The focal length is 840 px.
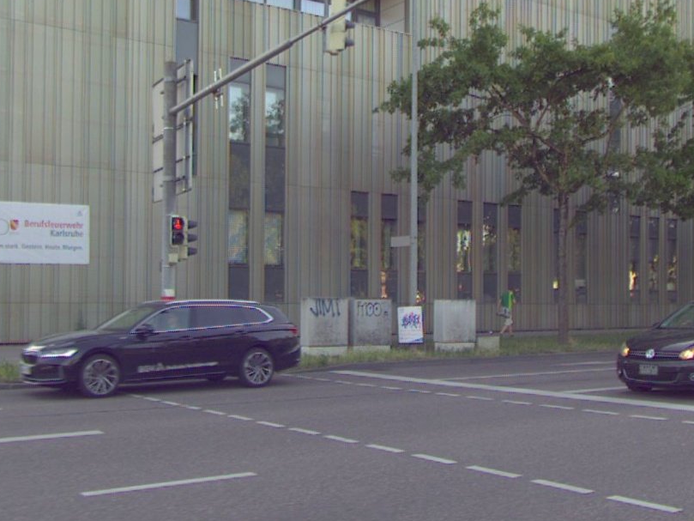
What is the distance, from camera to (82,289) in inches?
922

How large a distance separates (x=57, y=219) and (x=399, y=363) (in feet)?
35.6

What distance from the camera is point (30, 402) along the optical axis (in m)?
11.5

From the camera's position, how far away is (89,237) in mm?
23542

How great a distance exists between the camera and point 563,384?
13.7 m

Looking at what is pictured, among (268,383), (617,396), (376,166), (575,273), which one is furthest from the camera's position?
(575,273)

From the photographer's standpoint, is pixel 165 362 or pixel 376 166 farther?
pixel 376 166

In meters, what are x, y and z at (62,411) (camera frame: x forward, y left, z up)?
(10.40, 3.62, -1.84)

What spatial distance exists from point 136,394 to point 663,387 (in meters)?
7.95

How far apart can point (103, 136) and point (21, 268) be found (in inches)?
172

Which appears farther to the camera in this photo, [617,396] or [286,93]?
[286,93]

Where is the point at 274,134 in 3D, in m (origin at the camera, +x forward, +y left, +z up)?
(27.56, 2.39, 3.96)

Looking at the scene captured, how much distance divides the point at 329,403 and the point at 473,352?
10.2m

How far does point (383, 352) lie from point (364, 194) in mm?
10752

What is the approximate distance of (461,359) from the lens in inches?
766

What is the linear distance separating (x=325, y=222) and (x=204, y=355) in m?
14.9

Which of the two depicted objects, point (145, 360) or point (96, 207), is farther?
point (96, 207)

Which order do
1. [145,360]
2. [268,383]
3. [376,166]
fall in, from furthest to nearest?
[376,166], [268,383], [145,360]

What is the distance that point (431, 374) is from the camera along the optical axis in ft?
51.0

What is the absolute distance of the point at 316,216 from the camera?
28.2 m

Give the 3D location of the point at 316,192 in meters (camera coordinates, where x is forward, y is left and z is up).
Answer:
(28.24, 1.07, 2.18)

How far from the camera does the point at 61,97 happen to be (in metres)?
23.1

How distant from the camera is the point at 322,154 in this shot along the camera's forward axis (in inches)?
1120
